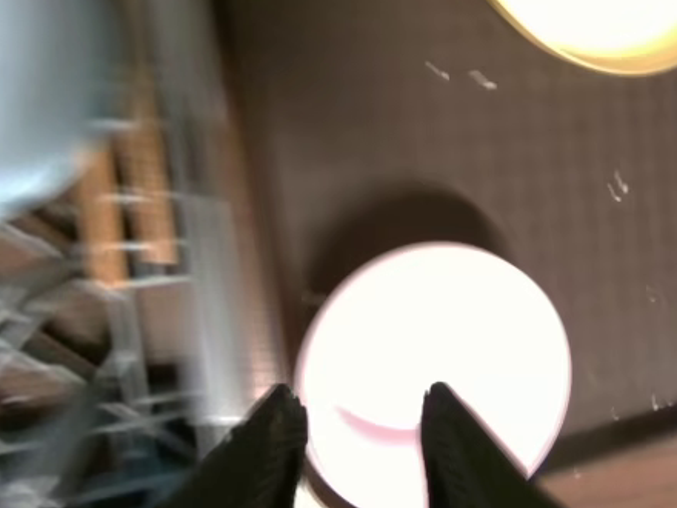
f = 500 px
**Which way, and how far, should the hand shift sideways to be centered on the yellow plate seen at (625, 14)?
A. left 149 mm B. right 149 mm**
B. right 149 mm

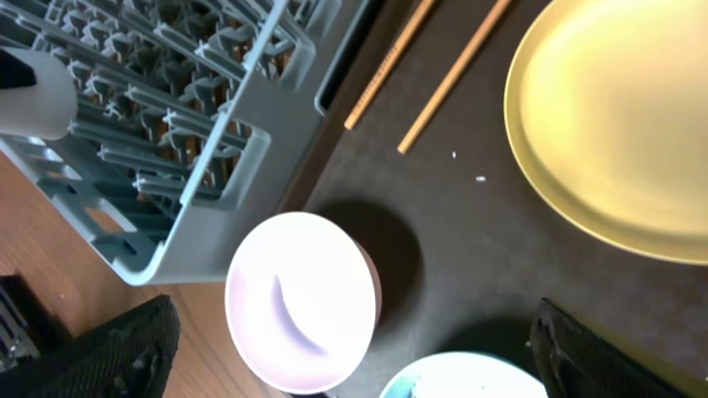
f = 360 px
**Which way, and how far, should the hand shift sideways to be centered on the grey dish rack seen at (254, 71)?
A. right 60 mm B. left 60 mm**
B. left 60 mm

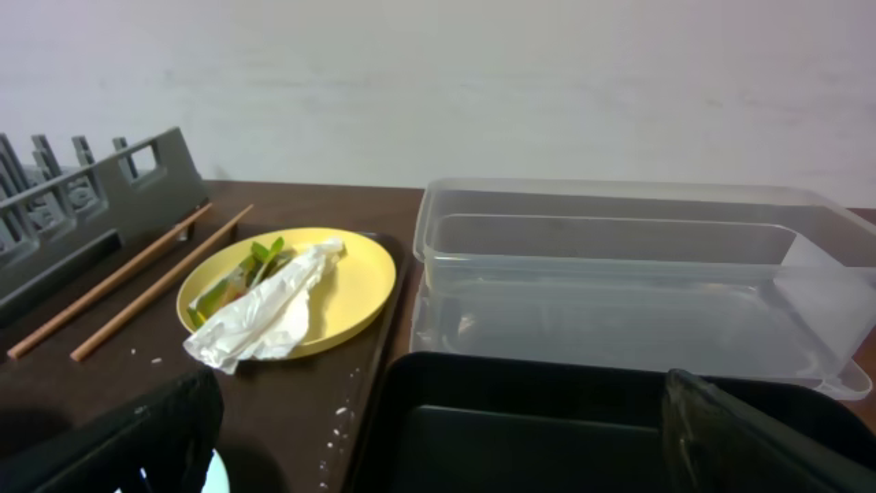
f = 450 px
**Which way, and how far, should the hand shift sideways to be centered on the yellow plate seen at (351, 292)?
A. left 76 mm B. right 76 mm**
A. left 76 mm

